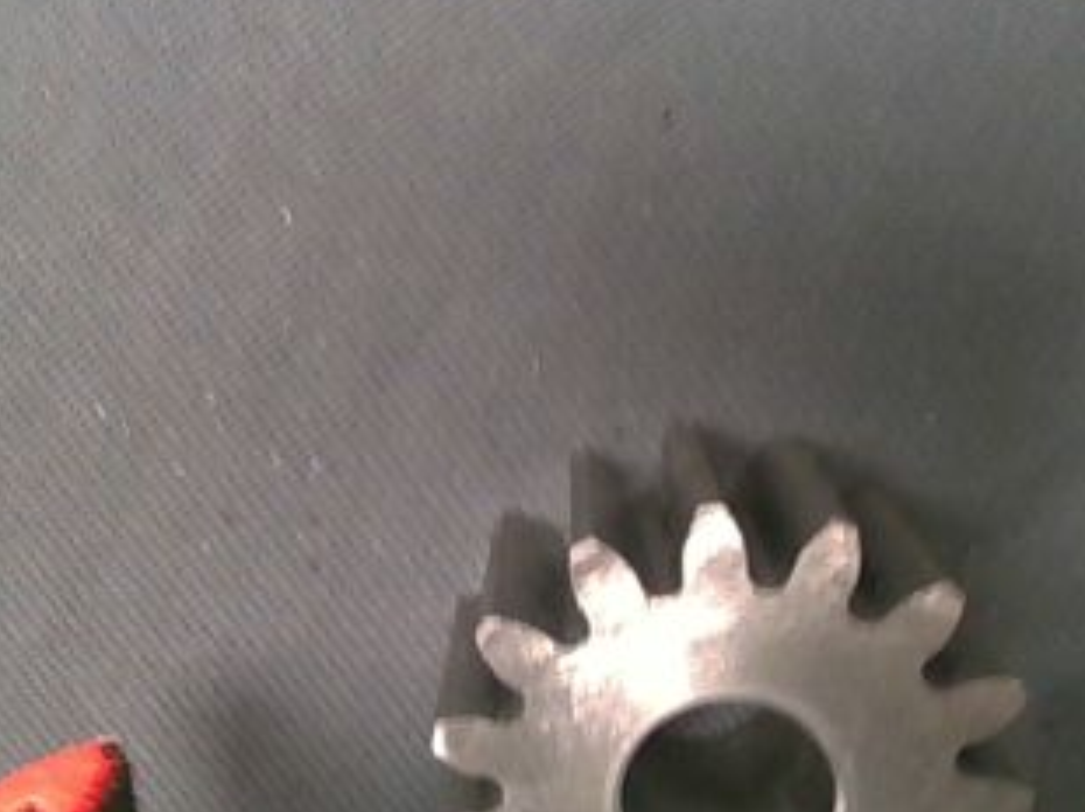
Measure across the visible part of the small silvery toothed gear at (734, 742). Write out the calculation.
True size ~ 3.7 cm
Edge pixels: (435, 742), (981, 742)
Size in the image = 981 - 435 = 546 px
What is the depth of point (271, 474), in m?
0.113
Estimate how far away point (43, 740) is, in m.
0.120
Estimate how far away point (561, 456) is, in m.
0.111
